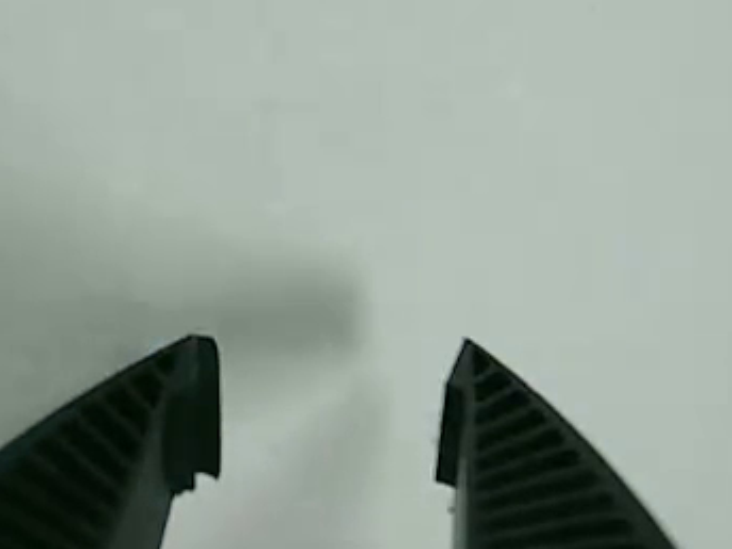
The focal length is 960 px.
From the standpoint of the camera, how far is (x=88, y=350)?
0.127 m

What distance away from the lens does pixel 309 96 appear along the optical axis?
12.8cm

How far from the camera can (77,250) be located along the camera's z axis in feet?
0.407

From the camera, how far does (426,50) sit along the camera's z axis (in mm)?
131

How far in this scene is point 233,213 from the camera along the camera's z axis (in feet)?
0.424

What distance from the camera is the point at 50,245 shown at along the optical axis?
123mm

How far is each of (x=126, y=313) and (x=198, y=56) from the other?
1.42 inches

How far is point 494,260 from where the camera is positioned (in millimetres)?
144

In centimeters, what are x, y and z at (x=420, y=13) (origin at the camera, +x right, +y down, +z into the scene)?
(0.7, -3.5, 12.9)

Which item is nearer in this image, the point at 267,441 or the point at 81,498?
the point at 81,498

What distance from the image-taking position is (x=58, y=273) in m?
0.124

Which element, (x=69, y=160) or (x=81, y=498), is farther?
(x=69, y=160)

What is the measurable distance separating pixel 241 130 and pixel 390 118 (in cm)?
2.1

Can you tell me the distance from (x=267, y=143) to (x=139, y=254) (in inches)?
0.90

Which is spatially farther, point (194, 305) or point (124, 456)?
point (194, 305)

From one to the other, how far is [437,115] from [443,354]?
36 mm

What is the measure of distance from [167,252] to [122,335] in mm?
13

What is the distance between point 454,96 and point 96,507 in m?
0.073

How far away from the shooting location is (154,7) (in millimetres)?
119

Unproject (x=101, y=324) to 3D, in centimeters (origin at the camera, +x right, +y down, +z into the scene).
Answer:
(-3.6, 0.7, 12.7)

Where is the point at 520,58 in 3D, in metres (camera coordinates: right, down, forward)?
(0.021, -0.030, 0.136)
